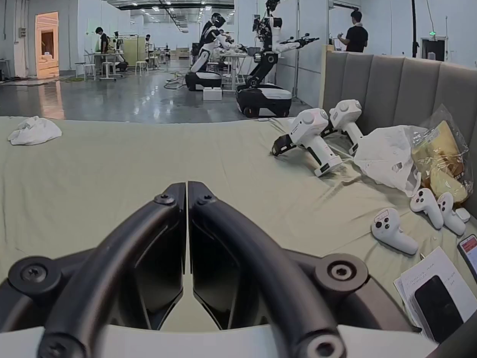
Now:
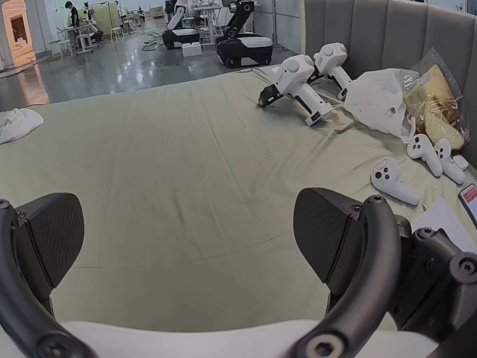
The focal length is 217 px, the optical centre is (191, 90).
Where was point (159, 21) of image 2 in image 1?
[184, 62]
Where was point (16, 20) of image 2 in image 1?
[47, 34]
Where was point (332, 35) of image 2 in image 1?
[349, 91]
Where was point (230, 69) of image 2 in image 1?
[247, 117]
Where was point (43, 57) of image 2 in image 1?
[66, 75]
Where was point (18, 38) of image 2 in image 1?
[45, 52]
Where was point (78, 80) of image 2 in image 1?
[96, 104]
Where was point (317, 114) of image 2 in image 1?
[327, 165]
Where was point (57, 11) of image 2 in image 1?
[88, 34]
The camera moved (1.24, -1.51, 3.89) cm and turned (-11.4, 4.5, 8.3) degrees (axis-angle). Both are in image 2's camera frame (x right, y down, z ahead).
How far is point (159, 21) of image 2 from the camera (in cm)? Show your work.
In image 1: (184, 62)
Lens distortion: small
Without the rotation = (184, 62) rotated by (11.4, -4.5, -8.3) degrees = (159, 19)
Disparity in y = 19 - 21 = -2 px, too small to triangulate
Depth by eye ≈ 653.0 cm
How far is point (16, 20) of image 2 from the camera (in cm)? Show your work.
In image 1: (47, 34)
Lens distortion: too large to triangulate
Depth by eye ≈ 550.4 cm
